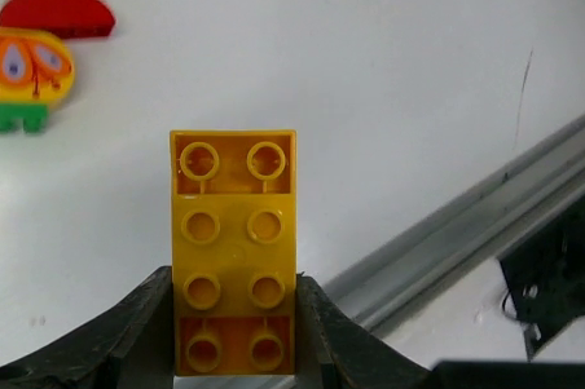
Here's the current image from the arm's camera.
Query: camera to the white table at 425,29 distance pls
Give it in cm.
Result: 43.0 centimetres
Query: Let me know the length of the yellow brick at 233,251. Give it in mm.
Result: 64 millimetres
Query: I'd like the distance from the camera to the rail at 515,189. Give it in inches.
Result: 20.0 inches
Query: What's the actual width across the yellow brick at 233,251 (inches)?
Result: 1.3 inches
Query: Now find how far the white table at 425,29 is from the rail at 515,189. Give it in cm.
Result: 19.2 centimetres
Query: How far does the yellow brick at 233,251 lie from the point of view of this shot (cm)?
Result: 13.2 centimetres
